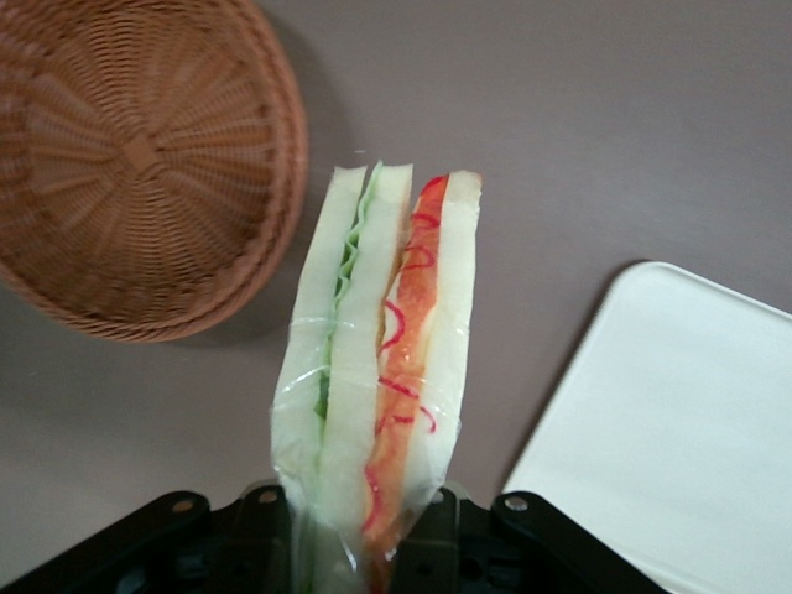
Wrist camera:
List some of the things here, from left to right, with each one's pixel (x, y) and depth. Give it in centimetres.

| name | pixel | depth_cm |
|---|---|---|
| brown wicker basket | [154, 152] | 38.5 |
| white tray | [666, 436] | 41.1 |

